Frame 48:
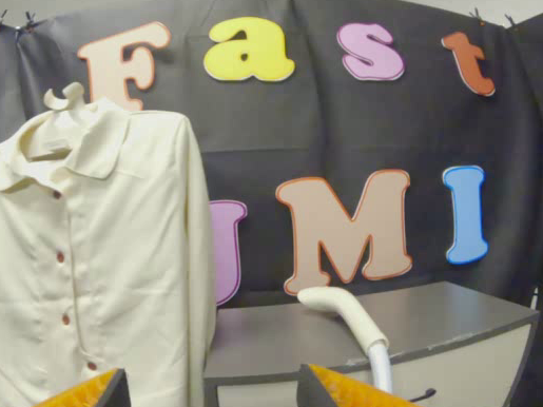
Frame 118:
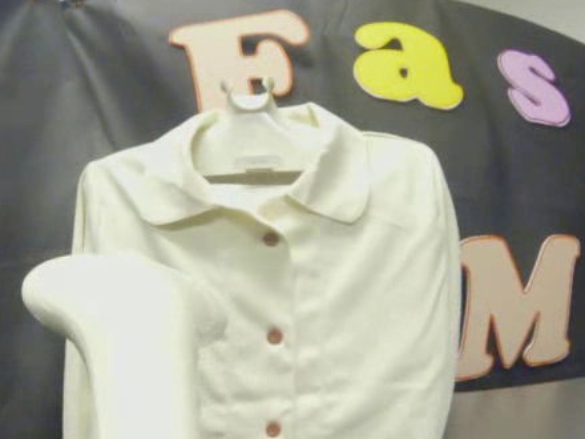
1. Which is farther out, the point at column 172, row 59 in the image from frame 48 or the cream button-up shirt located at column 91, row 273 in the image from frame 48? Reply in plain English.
Depth comparison of the point at column 172, row 59 in the image from frame 48 and the cream button-up shirt located at column 91, row 273 in the image from frame 48: the farther is the point at column 172, row 59 in the image from frame 48.
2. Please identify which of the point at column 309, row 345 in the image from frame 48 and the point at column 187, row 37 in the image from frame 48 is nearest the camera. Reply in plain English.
In the comparison between the point at column 309, row 345 in the image from frame 48 and the point at column 187, row 37 in the image from frame 48, the closer to the camera is the point at column 309, row 345 in the image from frame 48.
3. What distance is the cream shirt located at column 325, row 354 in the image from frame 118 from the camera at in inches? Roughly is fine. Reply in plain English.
In camera coordinates, the cream shirt located at column 325, row 354 in the image from frame 118 has a depth of 15in.
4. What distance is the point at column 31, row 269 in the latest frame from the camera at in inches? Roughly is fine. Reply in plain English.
The camera sees the point at column 31, row 269 in the latest frame at a depth of 21in.
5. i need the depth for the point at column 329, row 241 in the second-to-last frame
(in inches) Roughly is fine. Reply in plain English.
The point at column 329, row 241 in the second-to-last frame appears at a camera distance of 32in.
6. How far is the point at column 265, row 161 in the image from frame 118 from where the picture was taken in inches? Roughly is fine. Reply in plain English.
From where the picture was taken, the point at column 265, row 161 in the image from frame 118 is about 17in away.
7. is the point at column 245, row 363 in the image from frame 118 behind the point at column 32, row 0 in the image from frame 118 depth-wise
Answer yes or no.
no
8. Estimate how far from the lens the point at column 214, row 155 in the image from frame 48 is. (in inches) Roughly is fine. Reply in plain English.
The distance from the camera to the point at column 214, row 155 in the image from frame 48 is 32in.
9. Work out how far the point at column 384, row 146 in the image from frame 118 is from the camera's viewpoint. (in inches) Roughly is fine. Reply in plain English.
From the lens, the point at column 384, row 146 in the image from frame 118 is about 18in away.
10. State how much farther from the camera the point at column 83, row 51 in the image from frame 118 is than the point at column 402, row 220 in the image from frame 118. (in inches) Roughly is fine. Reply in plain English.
With the point at column 402, row 220 in the image from frame 118 set to zero depth, the point at column 83, row 51 in the image from frame 118 sits at 14in.
